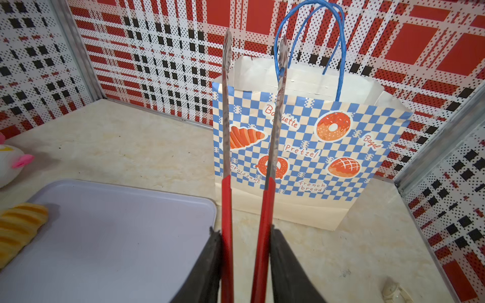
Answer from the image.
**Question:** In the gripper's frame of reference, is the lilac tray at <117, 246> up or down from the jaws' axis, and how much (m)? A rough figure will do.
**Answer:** down: 0.20 m

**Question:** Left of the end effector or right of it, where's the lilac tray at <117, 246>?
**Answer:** left

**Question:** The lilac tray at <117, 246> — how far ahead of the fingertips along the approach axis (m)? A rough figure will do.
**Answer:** about 0.14 m

